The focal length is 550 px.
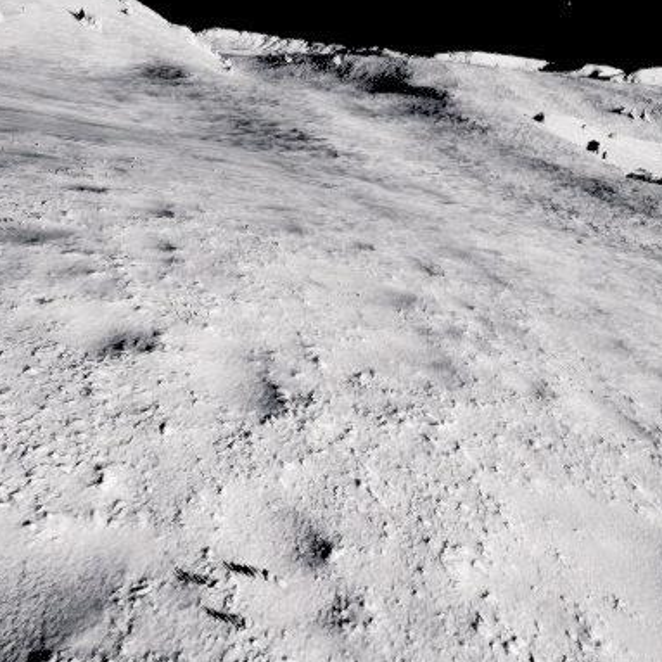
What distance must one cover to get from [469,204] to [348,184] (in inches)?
578

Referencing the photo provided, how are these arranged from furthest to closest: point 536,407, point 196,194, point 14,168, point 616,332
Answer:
point 616,332, point 196,194, point 14,168, point 536,407

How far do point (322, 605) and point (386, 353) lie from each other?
3.16m

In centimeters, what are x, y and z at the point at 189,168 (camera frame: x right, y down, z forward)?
(-301, -331, 1194)

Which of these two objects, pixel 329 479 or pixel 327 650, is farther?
pixel 329 479

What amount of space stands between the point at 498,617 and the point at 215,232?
5.49 m

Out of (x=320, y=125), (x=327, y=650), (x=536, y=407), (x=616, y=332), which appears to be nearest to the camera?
(x=327, y=650)

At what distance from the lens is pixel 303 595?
237 centimetres

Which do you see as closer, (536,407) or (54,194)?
(536,407)

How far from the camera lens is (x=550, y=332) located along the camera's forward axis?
8485mm

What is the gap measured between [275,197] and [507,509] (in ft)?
29.2

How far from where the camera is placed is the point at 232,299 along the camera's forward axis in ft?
17.0

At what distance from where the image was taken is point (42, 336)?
3526 millimetres

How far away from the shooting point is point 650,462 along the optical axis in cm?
526

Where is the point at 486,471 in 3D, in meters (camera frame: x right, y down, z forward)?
(1.09, 1.01, 3.98)

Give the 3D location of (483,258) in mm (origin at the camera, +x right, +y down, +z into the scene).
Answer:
(3189, -1449, 12759)

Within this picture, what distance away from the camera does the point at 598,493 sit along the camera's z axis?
4.29 meters

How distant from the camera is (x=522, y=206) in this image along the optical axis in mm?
47802

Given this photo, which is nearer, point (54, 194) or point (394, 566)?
point (394, 566)

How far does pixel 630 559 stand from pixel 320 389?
232 cm

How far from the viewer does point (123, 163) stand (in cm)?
1009

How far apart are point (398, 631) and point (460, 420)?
7.80 ft

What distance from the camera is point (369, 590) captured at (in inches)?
100
